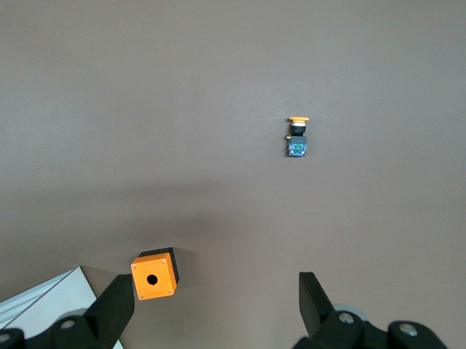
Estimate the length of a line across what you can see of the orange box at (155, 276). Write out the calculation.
Actual size ≈ 9.1 cm
Endpoints: (151, 251), (159, 297)
Apparent size = √((159 - 151)² + (297 - 251)²) = 47 px
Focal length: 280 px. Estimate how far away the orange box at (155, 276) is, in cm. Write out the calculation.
Distance from the camera = focal length · actual size / apparent size = 280 · 9.1 / 47 = 54.2 cm
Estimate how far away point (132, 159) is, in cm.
58.3
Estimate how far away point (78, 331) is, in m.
0.099
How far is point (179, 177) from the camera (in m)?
0.586
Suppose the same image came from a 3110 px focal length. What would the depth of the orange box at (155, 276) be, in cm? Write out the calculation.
Distance from the camera = focal length · actual size / apparent size = 3110 · 9.1 / 47 = 602.1 cm
